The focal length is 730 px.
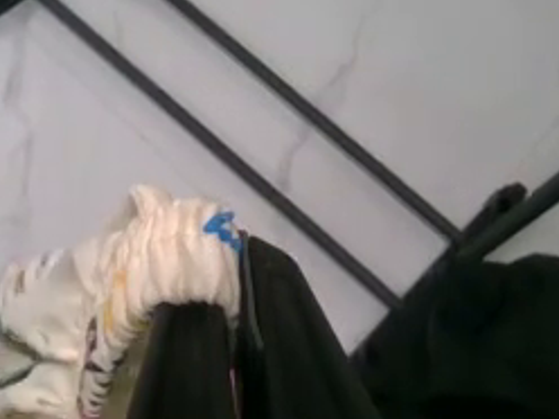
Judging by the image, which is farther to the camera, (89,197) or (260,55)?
(260,55)

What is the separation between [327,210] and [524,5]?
0.538m

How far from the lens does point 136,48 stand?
1058 mm

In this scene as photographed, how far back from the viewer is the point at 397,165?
1090 mm

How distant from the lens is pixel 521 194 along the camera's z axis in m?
1.077

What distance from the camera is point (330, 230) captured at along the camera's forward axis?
101.3cm

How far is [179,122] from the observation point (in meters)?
1.018

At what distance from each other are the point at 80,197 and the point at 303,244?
301mm

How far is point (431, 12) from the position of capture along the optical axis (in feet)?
4.053

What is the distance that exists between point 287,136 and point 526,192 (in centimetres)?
34.2

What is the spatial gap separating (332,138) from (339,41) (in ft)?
0.582

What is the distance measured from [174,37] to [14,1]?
234 millimetres

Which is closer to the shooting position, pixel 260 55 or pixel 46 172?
pixel 46 172

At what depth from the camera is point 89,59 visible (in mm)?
1028

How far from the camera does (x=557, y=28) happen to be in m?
1.291

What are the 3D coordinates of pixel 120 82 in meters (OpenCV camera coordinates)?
(-0.224, -0.178, 1.025)

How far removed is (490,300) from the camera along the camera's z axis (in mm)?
513

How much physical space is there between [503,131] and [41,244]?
70.4 cm

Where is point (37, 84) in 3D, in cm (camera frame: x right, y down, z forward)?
(-33.4, -17.3, 98.8)

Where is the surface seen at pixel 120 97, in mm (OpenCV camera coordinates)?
(-222, -155, 1014)
